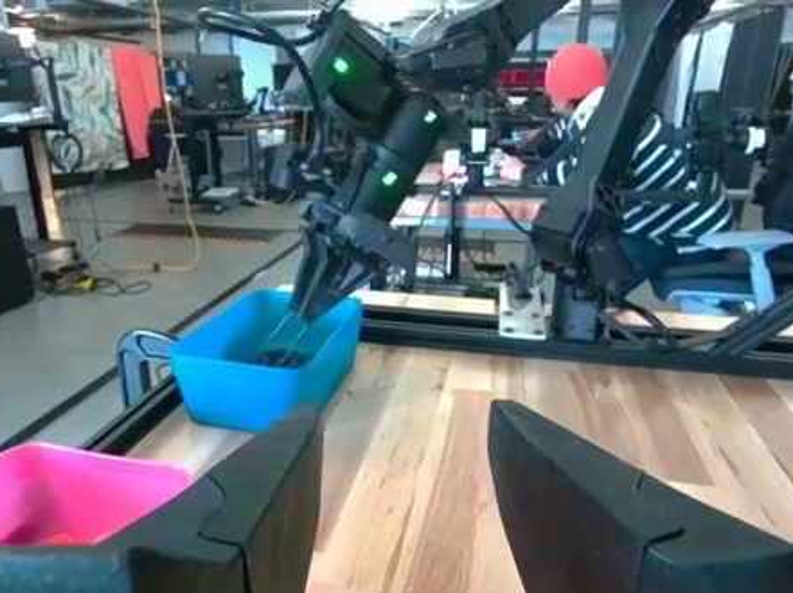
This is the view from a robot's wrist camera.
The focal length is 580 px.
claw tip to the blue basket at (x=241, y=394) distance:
379 millimeters.
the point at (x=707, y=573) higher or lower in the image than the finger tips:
Lower.
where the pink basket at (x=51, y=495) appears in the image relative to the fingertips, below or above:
Below.
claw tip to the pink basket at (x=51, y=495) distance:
327 millimeters.
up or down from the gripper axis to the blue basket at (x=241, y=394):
Down.
